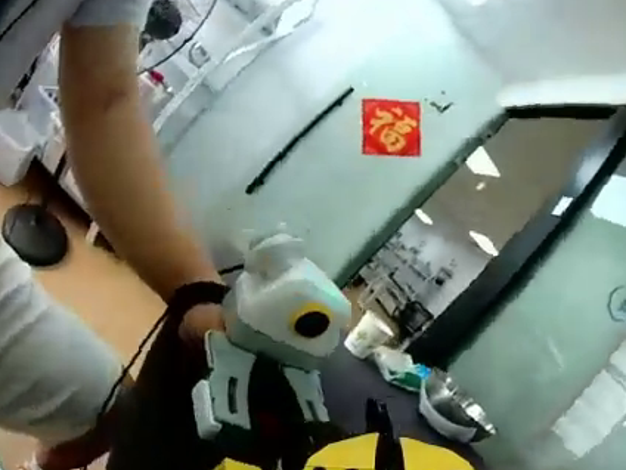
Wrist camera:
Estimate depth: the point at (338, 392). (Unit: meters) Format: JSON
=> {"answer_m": 0.401}
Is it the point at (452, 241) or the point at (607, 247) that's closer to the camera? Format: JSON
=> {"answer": "point at (607, 247)"}
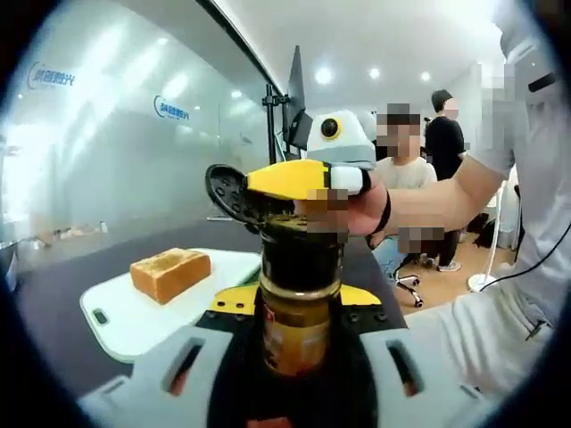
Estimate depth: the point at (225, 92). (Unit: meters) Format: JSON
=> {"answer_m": 1.104}
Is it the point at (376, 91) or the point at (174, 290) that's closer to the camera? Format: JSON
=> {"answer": "point at (174, 290)"}
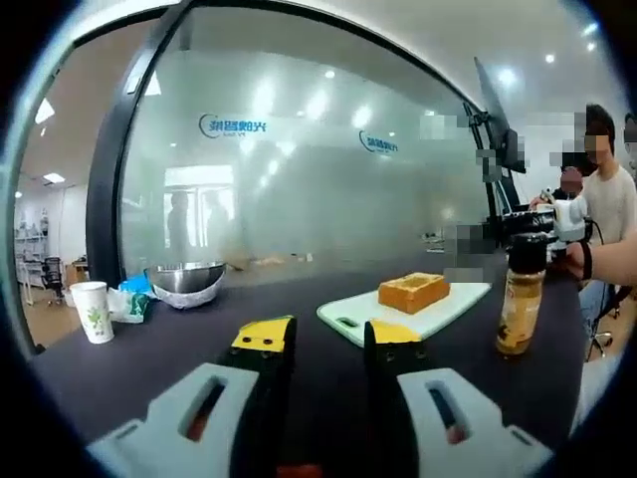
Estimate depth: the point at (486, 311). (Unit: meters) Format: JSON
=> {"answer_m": 0.207}
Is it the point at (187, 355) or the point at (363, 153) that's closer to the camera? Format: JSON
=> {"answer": "point at (187, 355)"}
